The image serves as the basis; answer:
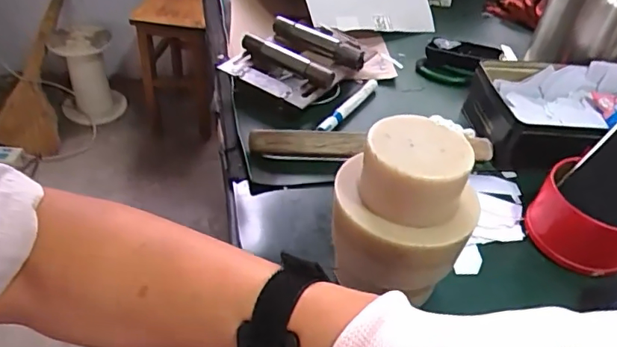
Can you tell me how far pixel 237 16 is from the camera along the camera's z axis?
102.1cm

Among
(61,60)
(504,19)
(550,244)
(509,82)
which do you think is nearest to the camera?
(550,244)

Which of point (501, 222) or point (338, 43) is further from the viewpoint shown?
point (338, 43)

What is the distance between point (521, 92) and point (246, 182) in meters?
0.39

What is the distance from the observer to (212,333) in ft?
0.90

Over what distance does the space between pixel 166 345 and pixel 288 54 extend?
0.47m

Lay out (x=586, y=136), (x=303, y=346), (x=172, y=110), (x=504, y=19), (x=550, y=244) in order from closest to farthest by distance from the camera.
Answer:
(x=303, y=346), (x=550, y=244), (x=586, y=136), (x=504, y=19), (x=172, y=110)

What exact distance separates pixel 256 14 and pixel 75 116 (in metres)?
1.23

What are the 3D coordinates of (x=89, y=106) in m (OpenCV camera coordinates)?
(-0.835, -0.255, 1.938)

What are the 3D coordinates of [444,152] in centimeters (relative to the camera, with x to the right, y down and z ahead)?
(10.2, -1.6, 38.3)

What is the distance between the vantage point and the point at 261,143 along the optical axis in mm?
563

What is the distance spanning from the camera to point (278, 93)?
0.64 m

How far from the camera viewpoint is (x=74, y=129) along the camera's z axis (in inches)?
77.27

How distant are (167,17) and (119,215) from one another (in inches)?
61.78

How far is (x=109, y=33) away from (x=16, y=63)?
1.172 ft

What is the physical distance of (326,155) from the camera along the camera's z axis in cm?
57.9

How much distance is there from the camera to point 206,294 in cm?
27.6

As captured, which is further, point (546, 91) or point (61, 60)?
point (61, 60)

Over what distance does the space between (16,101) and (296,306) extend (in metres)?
1.95

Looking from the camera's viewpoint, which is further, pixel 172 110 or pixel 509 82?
pixel 172 110

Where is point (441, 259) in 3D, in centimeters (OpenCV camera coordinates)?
(9.8, 6.3, 37.4)

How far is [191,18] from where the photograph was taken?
1626 millimetres

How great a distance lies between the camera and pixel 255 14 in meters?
1.02
